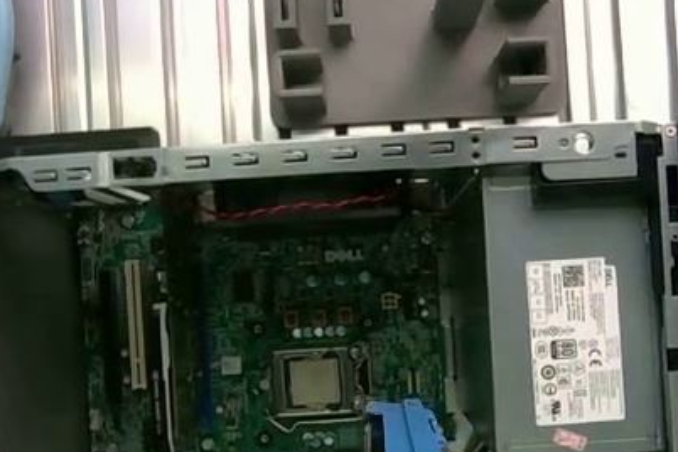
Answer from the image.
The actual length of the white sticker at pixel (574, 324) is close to three inches.
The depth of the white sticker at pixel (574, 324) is twelve inches.
